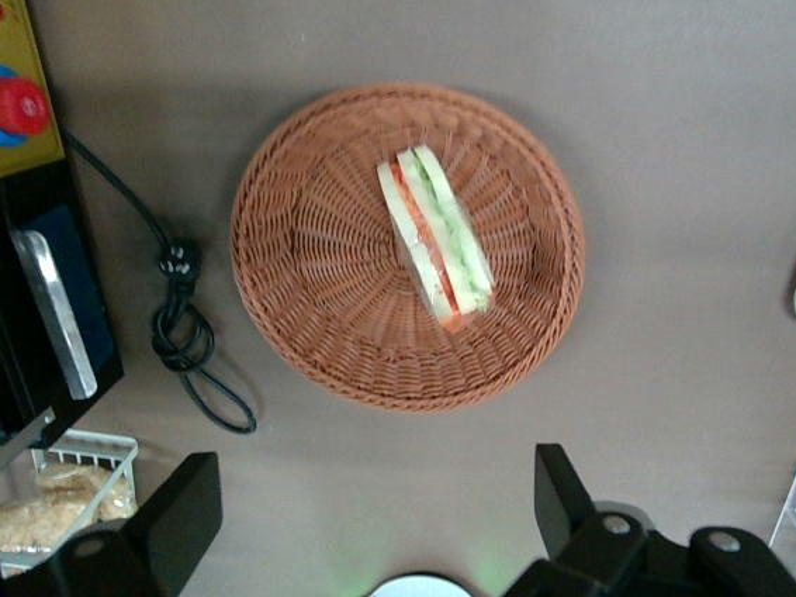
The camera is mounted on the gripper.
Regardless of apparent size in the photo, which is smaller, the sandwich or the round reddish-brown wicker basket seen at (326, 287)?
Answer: the sandwich
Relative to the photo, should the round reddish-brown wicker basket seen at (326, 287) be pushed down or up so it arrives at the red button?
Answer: up
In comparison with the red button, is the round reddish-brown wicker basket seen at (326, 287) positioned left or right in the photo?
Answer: right
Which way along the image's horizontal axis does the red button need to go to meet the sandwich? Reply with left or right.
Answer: right
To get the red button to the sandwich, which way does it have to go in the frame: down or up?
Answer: down
